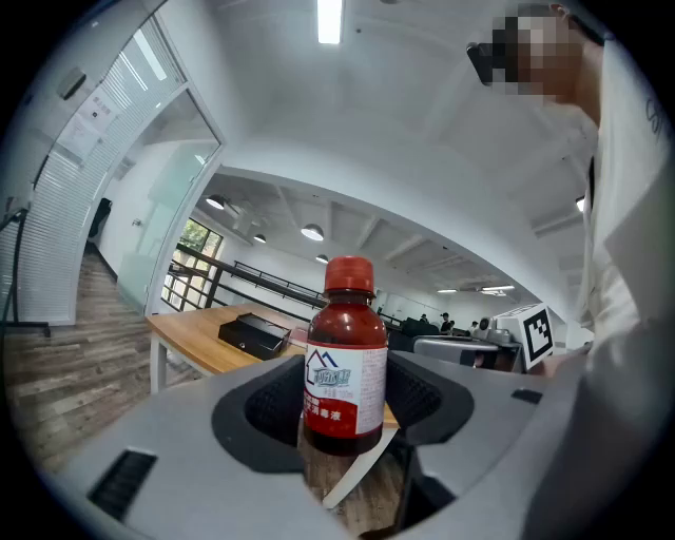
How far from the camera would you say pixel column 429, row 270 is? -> About 6.31 meters
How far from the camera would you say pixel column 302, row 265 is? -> About 7.80 meters
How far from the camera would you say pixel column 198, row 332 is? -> About 0.49 meters
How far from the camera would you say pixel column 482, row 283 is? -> About 4.69 meters
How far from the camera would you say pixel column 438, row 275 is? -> About 6.32 meters
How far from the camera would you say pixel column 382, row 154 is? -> About 1.83 meters
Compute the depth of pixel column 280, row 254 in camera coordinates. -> About 7.72 meters
